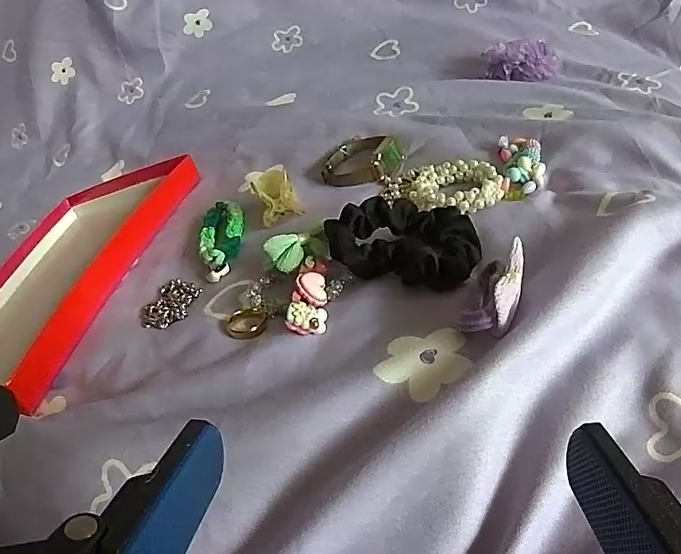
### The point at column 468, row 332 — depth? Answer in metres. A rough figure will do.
0.22 m.

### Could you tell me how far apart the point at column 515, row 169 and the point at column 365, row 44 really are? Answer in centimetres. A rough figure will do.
35 cm.

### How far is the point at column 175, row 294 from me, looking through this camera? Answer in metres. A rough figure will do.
0.32 m.

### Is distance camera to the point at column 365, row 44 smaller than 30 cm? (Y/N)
N.

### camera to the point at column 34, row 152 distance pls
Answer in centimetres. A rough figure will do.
66 cm.

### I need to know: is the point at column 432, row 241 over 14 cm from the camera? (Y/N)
Y.

